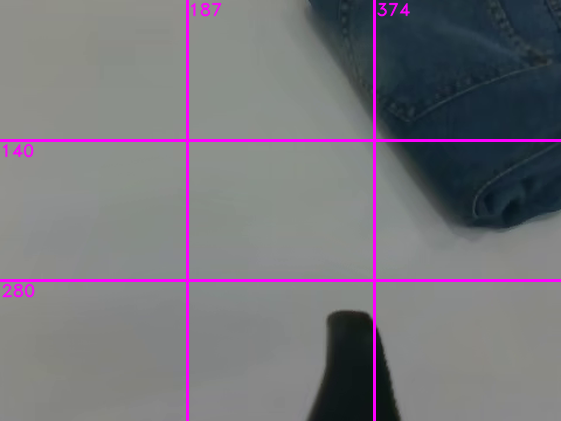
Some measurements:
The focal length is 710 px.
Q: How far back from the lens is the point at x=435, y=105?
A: Depth: 50.5 cm.
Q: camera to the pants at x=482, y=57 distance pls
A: 51.6 cm from the camera.
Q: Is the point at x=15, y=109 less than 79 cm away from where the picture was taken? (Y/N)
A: Y
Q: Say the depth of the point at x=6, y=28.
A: It's about 56.5 cm away.
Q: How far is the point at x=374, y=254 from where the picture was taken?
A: Roughly 48.0 cm.
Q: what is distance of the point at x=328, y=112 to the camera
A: About 53.9 cm from the camera.
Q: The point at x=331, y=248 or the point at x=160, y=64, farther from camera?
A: That would be the point at x=160, y=64.
